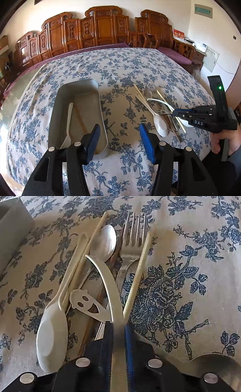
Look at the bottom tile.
Seen from the camera, of the white plastic spoon at (50, 335) and the spot at pixel (180, 279) the further one is the spot at pixel (180, 279).
The estimated depth of the spot at pixel (141, 371) from the camera is eight centimetres.
The distance from the camera to the spot at pixel (72, 390) is six centimetres.
Of the spot at pixel (43, 388) and the spot at pixel (56, 242), the more remote from the camera is the spot at pixel (56, 242).
